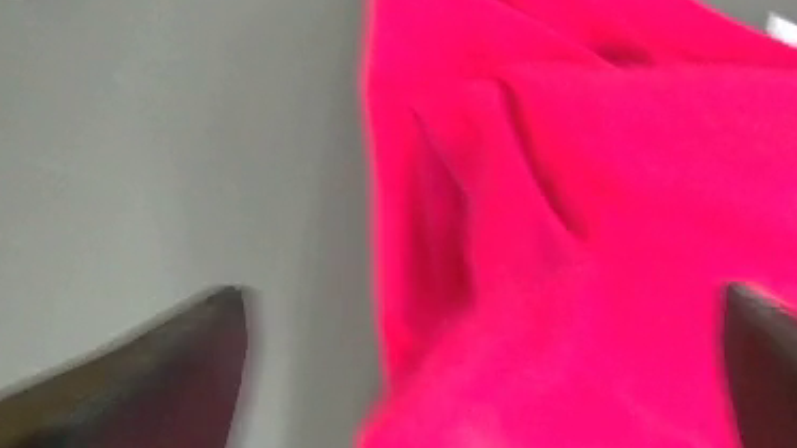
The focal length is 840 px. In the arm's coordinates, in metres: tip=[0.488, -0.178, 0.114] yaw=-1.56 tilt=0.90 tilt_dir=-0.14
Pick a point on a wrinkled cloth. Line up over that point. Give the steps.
Wrinkled cloth: pixel (599, 152)
Where the gripper would land: (432, 274)
Error right in the picture: about 0.041 m
Error up in the picture: about 0.033 m
Picture right, in the arm's axes = (cos(yaw), sin(yaw)) = (cos(-1.56), sin(-1.56)) = (0.011, -1.000)
Picture up, in the arm's axes = (-sin(yaw), cos(yaw)) = (1.000, 0.011)
Move = error right * picture right + error up * picture up = 0.041 * (0.011, -1.000) + 0.033 * (1.000, 0.011) = (0.033, -0.041) m
Goal = tip + move = (0.488, -0.178) + (0.033, -0.041) = (0.521, -0.219) m
Length of the move = sqrt(0.033^2 + (-0.041)^2) = 0.053 m
Lined up before the move (within 0.02 m)? 0.053 >= 0.02, so no
